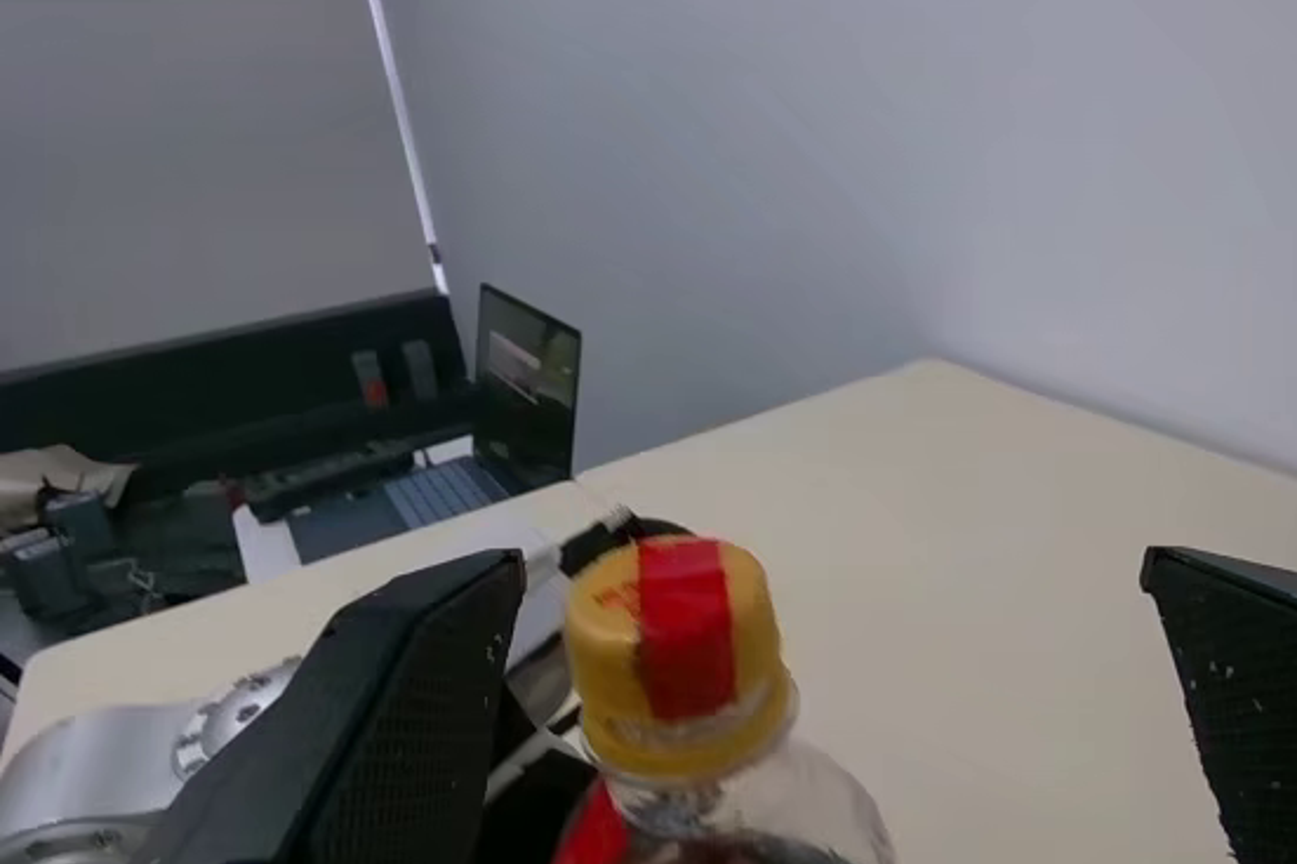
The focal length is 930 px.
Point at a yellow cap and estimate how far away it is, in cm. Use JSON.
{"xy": [672, 632], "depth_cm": 10.2}
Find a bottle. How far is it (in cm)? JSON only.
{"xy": [749, 829], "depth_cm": 12.3}
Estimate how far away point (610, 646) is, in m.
0.10
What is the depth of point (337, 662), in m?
0.07
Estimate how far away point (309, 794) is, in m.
0.06
